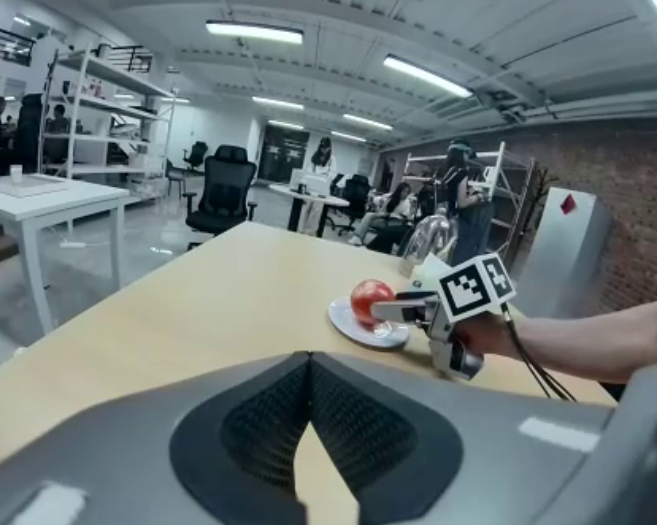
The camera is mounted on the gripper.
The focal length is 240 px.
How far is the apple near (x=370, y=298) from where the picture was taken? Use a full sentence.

The apple near (x=370, y=298) lies at roughly 0.40 metres from the camera.

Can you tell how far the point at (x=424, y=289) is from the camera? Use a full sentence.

By my estimate, the point at (x=424, y=289) is 0.59 metres from the camera.

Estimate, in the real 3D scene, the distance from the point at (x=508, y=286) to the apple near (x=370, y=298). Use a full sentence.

Going straight from the point at (x=508, y=286) to the apple near (x=370, y=298) covers 0.21 metres.

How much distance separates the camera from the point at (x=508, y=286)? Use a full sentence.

Measured from the camera, the point at (x=508, y=286) is 0.29 metres away.

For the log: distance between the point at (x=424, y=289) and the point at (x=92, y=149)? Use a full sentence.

In the real scene, the point at (x=424, y=289) and the point at (x=92, y=149) are separated by 6.17 metres, point to point.

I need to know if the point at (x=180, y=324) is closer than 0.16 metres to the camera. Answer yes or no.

no

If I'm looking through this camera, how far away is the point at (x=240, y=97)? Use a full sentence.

The point at (x=240, y=97) appears at a camera distance of 4.33 metres.

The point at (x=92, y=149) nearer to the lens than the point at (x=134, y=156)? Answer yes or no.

no

